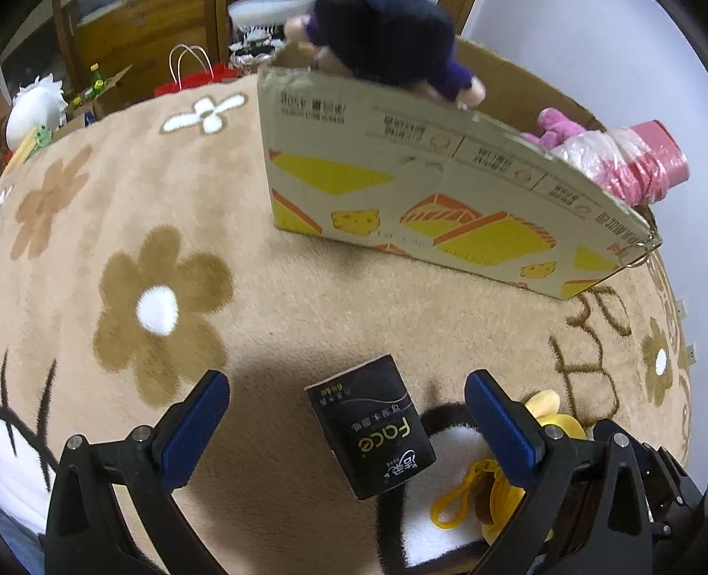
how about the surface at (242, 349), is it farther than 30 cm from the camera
no
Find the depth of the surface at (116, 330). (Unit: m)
0.134 m
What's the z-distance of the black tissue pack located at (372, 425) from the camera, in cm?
11.9 cm
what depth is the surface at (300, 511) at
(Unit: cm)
11.5 cm
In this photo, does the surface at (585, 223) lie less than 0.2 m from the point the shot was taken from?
yes
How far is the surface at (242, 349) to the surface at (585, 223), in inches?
7.9 in
